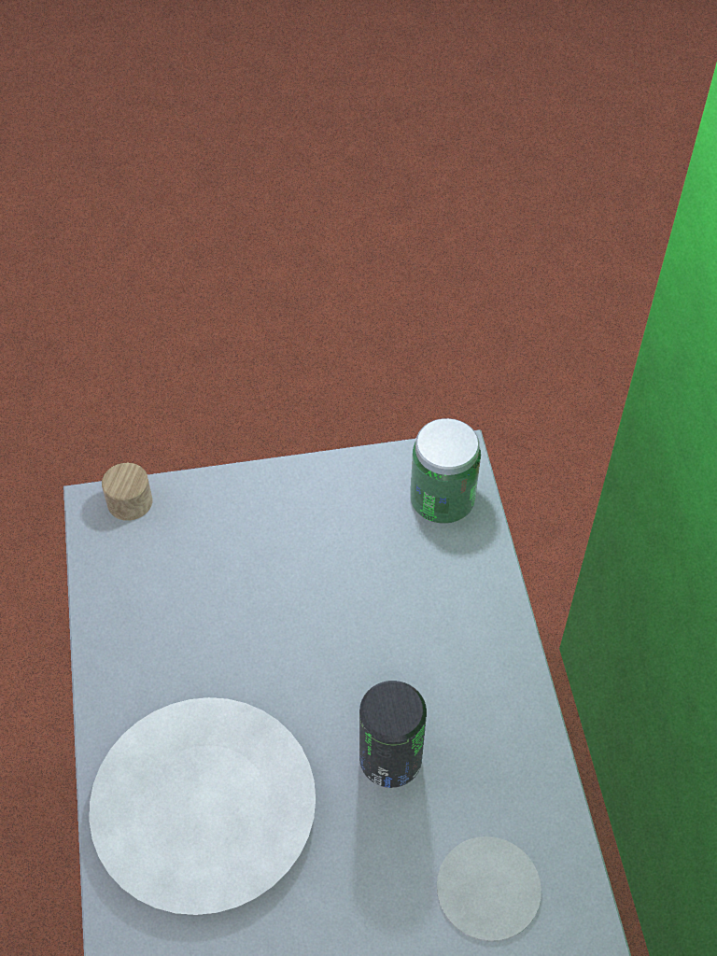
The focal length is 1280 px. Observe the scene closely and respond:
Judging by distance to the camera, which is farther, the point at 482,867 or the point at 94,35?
the point at 94,35

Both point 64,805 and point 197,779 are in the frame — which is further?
point 64,805

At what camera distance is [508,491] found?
7.753 ft

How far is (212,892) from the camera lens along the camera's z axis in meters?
1.258

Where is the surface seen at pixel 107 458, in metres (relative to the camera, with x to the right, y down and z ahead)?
(-0.471, -0.036, 2.407)

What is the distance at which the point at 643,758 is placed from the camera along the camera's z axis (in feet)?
5.806

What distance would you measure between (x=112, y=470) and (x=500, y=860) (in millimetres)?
629

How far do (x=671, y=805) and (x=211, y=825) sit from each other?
2.207ft

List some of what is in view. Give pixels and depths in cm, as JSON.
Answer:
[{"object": "cylinder", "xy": [127, 491], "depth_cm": 150.0}, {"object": "plate", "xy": [202, 806], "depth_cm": 131.9}]

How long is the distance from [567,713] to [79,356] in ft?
3.895

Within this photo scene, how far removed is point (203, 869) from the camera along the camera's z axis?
1.280 m

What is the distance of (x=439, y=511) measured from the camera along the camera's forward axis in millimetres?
1501

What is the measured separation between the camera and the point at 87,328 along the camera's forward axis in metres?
2.599

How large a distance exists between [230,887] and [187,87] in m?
2.247

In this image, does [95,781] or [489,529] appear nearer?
[95,781]

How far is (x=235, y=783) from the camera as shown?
1.333m

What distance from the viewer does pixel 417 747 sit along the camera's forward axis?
1.275 m

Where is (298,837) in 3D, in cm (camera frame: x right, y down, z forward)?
(-6.1, 36.2, 128.8)
